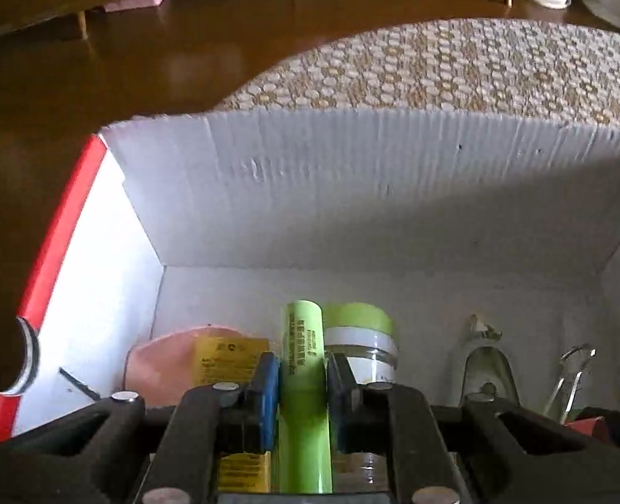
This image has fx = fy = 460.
Where along the depth axis is the surface at [32, 82], counting from the camera? -> 132 cm.
distance camera the surface at [114, 138] -> 19 cm.
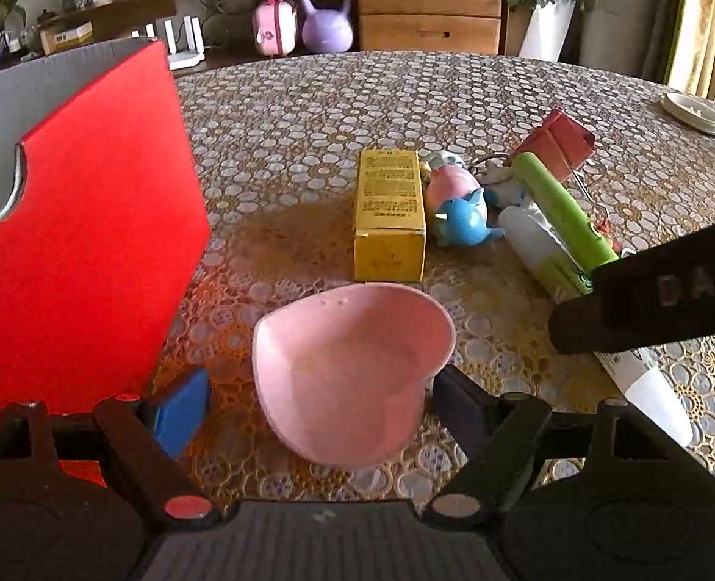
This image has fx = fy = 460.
Where along the depth axis is the surface at [244, 5], counting from the camera? -> 152 cm.
distance camera the surface at [71, 19] -> 122 cm.
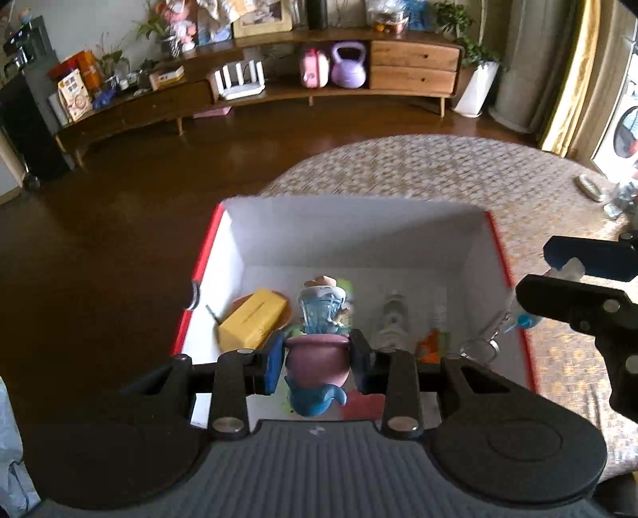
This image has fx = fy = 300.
Where along the depth axis is the surface at [548, 292], counting from the camera? -> 10 cm.
distance camera the surface at [347, 477] -> 4 cm.
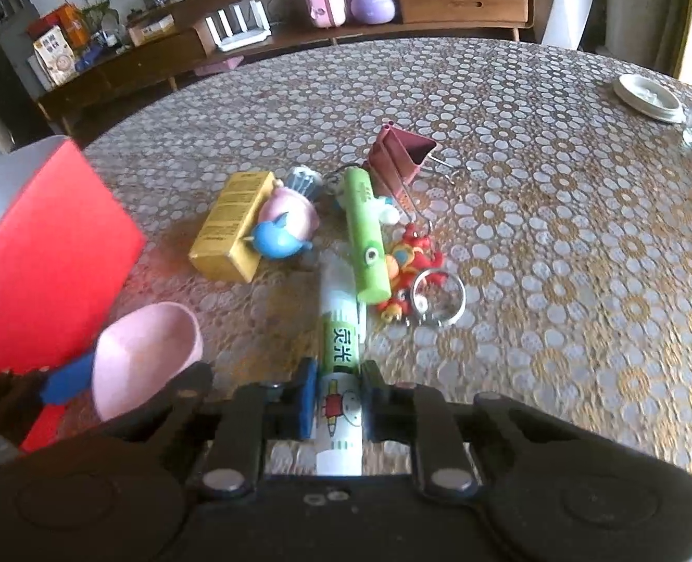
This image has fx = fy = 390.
Where along the depth axis is the surface at [83, 230], counting from the camera? -> 21 cm.
distance camera the surface at [149, 374] -> 19 cm.
